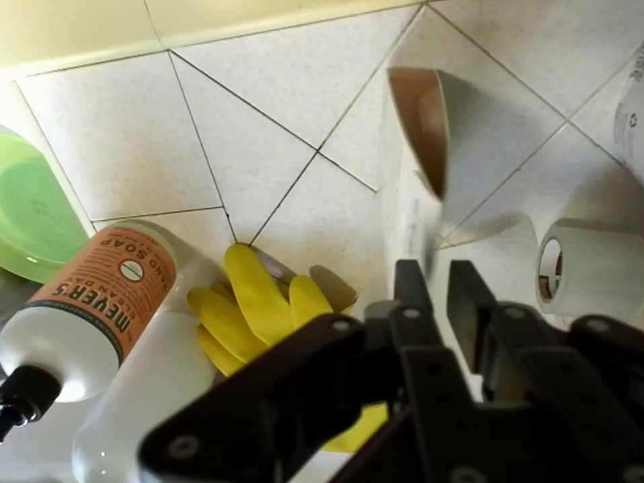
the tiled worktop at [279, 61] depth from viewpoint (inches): 11.5
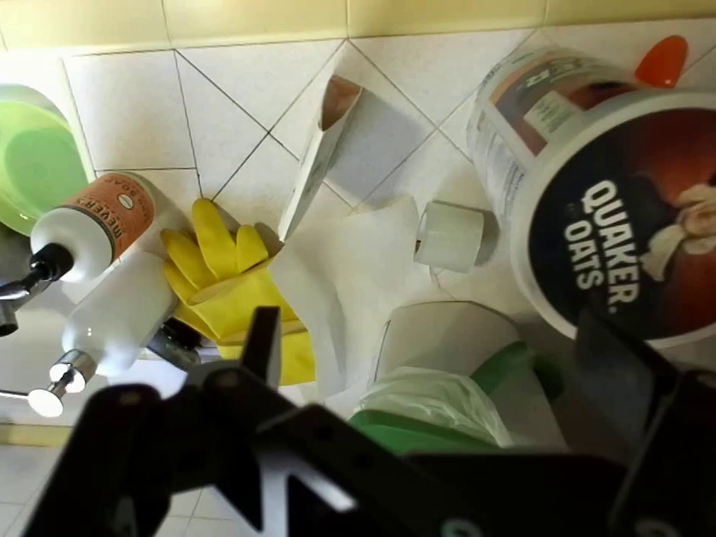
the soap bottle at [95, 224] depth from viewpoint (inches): 17.5
